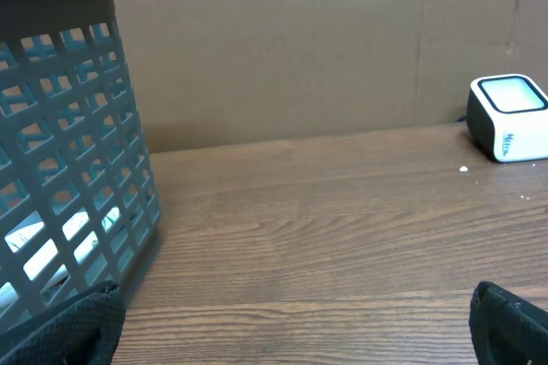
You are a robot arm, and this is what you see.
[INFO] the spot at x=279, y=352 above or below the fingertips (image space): below
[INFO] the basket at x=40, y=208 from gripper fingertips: 19.7 cm
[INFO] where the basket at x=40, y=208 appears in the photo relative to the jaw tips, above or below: above
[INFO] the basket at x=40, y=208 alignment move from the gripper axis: left by 16.1 cm; down by 3.4 cm
